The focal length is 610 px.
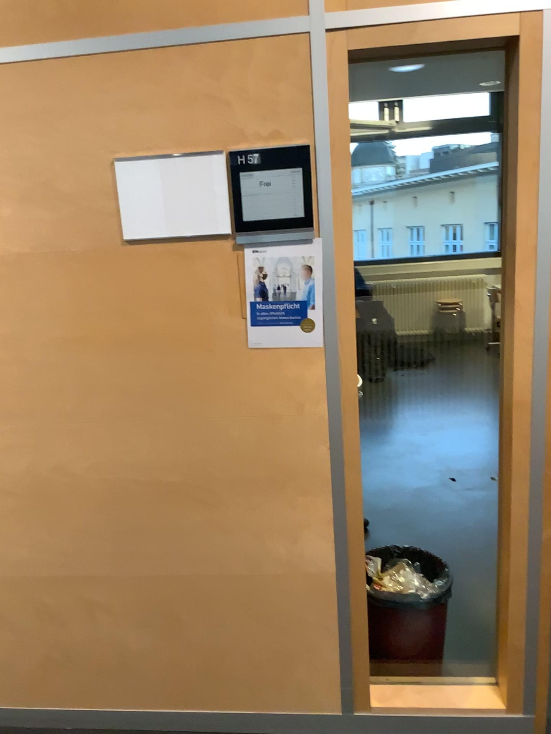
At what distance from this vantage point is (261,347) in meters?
1.70

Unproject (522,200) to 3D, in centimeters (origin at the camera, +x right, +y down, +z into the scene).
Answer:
(62, -40, 154)

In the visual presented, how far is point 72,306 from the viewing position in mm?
1729

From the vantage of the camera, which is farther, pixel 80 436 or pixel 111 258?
pixel 80 436

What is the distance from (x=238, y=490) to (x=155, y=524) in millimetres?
284

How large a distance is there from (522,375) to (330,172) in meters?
0.74

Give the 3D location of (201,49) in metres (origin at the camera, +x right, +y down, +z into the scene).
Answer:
(-0.19, -0.79, 1.55)

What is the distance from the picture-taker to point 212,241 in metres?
1.65

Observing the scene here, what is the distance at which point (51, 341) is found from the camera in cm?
176

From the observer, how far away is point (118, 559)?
1894 mm

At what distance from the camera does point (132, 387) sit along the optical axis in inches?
69.5

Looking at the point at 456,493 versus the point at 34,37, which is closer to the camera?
the point at 34,37

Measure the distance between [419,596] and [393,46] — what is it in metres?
1.70

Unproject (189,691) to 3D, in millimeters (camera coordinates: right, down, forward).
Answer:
(-275, 1076, 1979)

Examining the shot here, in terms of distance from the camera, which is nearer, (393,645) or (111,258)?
(111,258)

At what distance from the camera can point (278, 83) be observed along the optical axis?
1551mm

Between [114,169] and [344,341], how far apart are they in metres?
0.77

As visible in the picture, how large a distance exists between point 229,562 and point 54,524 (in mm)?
553

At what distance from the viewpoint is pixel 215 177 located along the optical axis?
5.28 ft

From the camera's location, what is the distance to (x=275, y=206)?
160 cm

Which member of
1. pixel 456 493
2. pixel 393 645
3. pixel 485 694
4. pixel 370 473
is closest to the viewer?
pixel 485 694

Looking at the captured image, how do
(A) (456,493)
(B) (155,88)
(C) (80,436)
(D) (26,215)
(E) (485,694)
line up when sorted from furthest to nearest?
(A) (456,493) → (E) (485,694) → (C) (80,436) → (D) (26,215) → (B) (155,88)

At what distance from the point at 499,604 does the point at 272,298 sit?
45.0 inches
